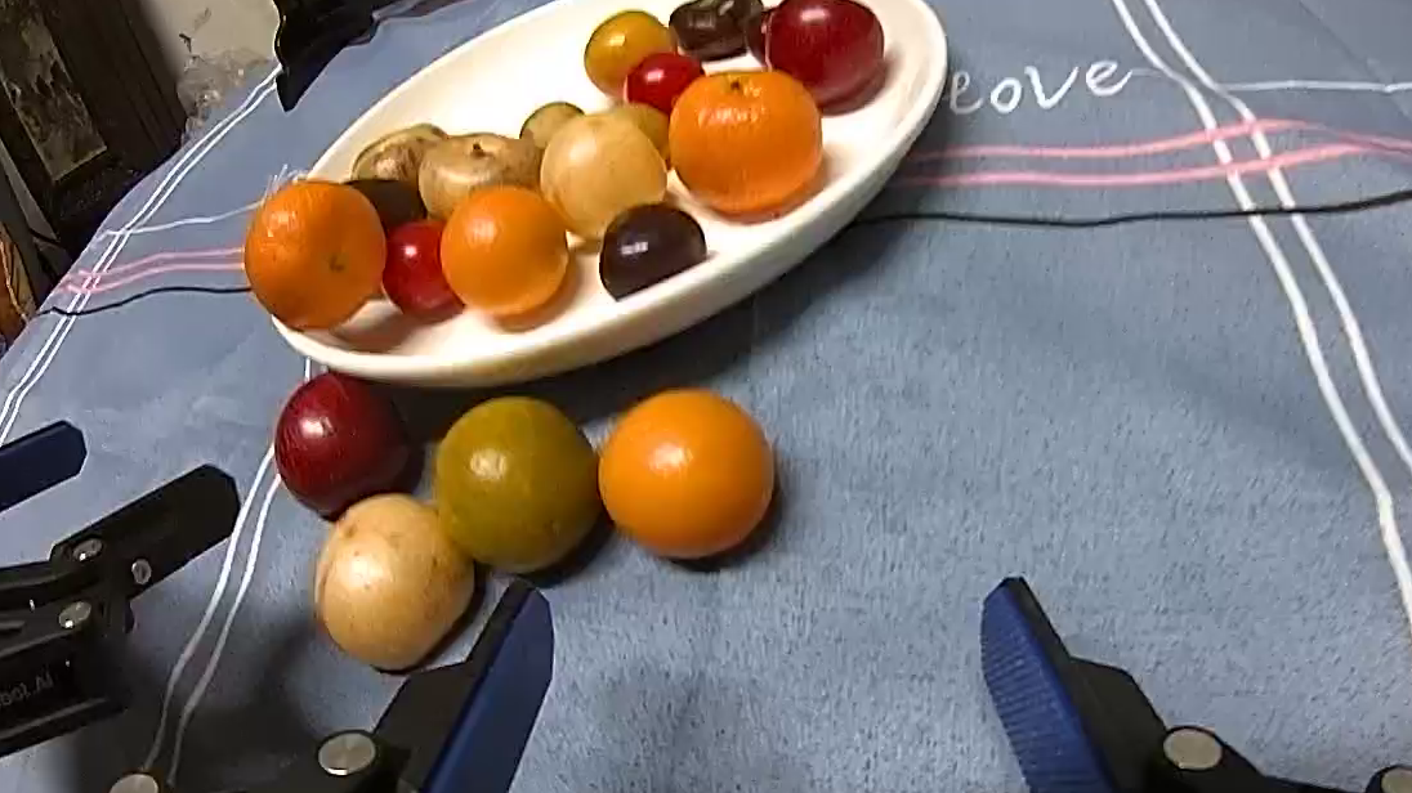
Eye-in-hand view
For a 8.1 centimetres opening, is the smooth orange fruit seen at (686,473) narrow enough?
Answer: yes
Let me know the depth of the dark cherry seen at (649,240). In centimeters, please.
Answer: 20 centimetres
